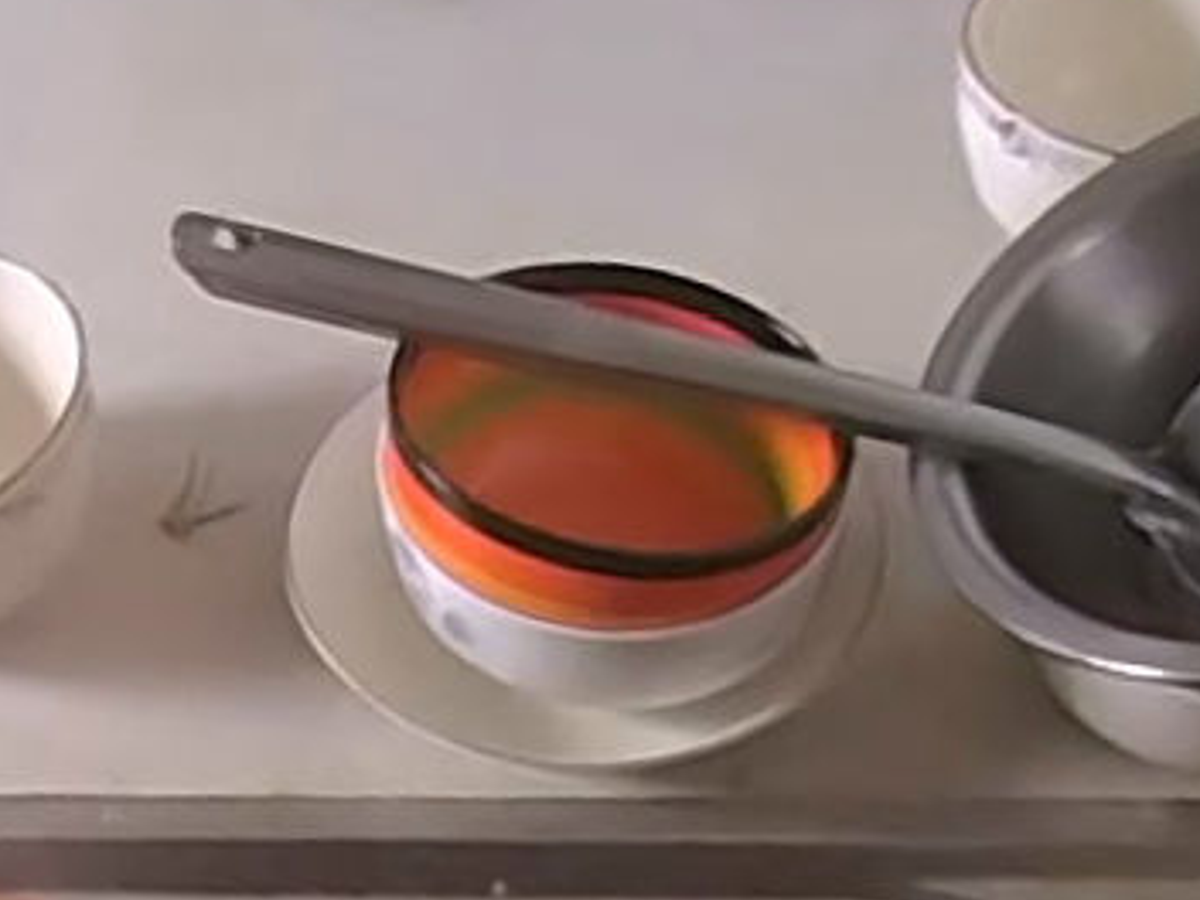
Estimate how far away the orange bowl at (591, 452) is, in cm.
52.9
